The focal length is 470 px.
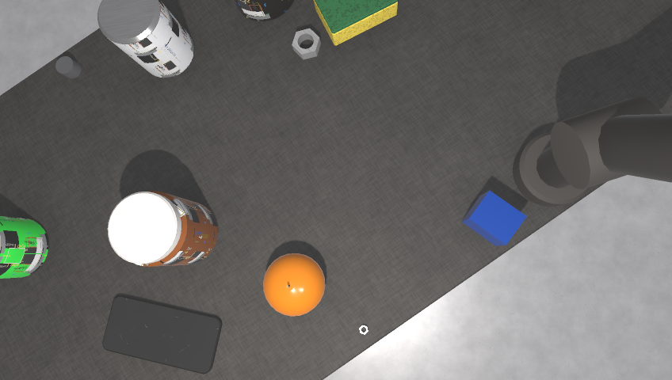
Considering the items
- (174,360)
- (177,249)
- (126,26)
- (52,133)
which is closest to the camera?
(177,249)

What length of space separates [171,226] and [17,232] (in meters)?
0.230

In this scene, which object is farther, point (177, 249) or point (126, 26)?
point (126, 26)

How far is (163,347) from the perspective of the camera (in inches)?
22.68

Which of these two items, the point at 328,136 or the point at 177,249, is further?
the point at 328,136

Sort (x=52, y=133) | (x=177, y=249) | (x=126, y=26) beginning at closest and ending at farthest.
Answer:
(x=177, y=249) < (x=126, y=26) < (x=52, y=133)

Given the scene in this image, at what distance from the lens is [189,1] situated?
0.648 meters

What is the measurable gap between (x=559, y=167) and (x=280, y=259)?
1.015 feet

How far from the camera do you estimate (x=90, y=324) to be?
0.596m

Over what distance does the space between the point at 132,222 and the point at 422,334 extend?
116.9 cm

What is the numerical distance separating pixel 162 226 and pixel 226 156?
0.160 meters

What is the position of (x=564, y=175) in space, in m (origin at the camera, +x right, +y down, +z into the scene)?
(0.220, -0.014, 0.453)

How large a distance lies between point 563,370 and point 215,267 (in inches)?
49.43

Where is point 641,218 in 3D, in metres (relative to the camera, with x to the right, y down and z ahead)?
(0.947, 0.087, 1.459)

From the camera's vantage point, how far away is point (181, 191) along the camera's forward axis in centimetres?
61.0

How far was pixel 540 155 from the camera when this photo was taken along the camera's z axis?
0.543 metres

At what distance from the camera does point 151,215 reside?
48.0cm

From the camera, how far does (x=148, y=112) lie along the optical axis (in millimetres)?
629

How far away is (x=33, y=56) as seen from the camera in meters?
1.709

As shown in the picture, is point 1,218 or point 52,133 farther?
point 52,133

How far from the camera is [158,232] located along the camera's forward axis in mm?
477

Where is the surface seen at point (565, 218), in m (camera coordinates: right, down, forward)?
(0.720, 0.091, 1.477)

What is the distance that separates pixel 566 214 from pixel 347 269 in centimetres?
114.5
